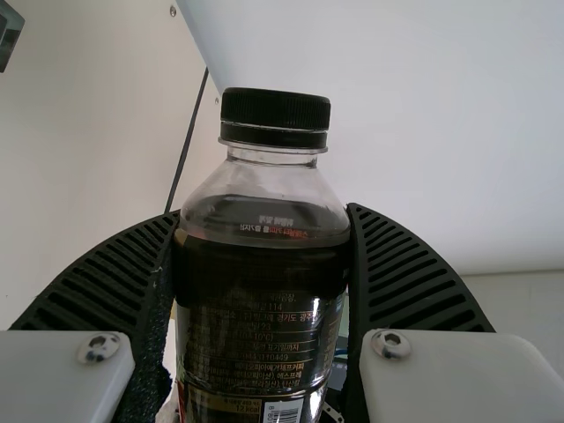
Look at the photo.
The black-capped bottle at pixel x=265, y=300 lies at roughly ten centimetres from the camera.
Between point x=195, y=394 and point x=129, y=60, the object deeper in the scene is point x=129, y=60.
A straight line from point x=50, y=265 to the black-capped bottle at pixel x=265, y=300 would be thirty-six centimetres long.
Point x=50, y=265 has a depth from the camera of thirty-six centimetres.
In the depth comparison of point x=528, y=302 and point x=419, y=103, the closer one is point x=419, y=103.
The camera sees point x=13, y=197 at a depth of thirty-one centimetres.
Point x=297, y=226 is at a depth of ten centimetres.
